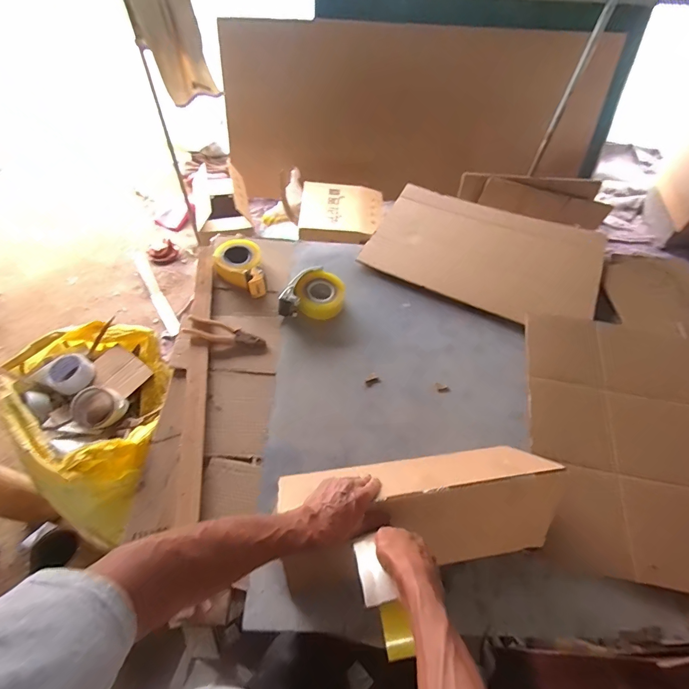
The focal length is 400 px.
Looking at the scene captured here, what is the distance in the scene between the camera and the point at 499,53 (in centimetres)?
200.2

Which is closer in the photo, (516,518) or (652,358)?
(516,518)

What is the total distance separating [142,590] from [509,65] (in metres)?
2.574

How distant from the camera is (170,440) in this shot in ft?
2.680

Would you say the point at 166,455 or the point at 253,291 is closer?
the point at 166,455

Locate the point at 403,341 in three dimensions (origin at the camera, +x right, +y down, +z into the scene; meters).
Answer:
(0.155, -0.009, 1.043)

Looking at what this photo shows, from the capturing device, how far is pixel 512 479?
637mm

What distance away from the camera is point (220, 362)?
2.991 feet

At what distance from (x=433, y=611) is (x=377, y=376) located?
58.5 cm

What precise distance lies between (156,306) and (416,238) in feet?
4.376

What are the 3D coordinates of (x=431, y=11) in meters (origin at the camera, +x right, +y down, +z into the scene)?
(0.411, -1.575, 1.874)

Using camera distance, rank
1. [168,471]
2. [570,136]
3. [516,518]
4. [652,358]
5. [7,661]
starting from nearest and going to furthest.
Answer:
[7,661] < [516,518] < [168,471] < [652,358] < [570,136]

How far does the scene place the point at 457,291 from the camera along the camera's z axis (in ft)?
3.559

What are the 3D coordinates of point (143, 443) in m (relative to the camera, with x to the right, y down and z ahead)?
(-0.415, 0.204, 0.820)

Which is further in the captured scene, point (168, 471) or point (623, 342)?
point (623, 342)

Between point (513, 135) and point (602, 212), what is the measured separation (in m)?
0.788

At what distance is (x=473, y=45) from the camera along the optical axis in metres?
1.988

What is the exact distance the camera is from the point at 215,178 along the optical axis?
1.965 metres

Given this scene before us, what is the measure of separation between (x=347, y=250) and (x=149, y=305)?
4.191 ft

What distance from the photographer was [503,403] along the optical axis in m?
0.888

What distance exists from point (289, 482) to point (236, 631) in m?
0.808

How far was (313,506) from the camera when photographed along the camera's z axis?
0.561 m

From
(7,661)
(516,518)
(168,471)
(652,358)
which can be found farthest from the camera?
(652,358)
